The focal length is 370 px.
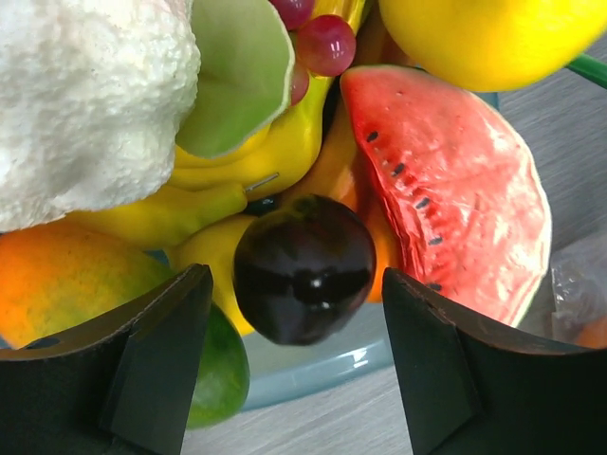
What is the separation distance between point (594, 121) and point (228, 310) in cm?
30.3

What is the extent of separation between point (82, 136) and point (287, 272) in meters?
0.075

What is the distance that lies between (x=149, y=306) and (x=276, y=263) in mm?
49

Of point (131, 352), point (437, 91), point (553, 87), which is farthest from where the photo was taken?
point (553, 87)

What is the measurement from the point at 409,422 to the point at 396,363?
1.9cm

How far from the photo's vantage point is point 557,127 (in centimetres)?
27.7

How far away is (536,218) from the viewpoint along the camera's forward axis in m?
0.149

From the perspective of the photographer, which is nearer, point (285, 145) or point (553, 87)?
point (285, 145)

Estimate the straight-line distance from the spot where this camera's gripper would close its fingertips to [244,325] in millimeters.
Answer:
52

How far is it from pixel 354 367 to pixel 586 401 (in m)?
0.156

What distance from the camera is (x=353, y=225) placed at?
14.7cm

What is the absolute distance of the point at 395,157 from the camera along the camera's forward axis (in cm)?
15.0

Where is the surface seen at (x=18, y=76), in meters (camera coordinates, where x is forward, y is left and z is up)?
(0.073, 0.057, 0.030)

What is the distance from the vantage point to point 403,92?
0.463ft

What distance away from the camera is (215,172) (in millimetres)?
177

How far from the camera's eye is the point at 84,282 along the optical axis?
13.2 cm

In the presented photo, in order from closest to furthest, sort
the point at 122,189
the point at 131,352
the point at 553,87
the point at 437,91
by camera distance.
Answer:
the point at 131,352 < the point at 122,189 < the point at 437,91 < the point at 553,87

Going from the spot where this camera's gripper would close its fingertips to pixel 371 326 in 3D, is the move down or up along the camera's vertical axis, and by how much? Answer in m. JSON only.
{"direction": "down", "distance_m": 0.033}

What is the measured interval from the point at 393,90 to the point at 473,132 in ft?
0.114

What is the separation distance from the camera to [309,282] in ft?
0.436

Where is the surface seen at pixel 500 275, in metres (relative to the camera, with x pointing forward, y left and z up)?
(0.158, -0.083, -0.020)

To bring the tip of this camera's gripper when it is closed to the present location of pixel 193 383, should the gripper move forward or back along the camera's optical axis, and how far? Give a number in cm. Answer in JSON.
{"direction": "back", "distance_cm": 2.4}

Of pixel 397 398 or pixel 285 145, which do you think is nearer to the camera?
pixel 285 145

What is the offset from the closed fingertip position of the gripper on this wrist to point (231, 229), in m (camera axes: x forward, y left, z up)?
(0.039, 0.033, 0.018)

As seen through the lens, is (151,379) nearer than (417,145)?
Yes

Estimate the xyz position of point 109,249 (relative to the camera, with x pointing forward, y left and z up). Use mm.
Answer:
(143, 76, -8)

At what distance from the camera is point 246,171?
0.584ft
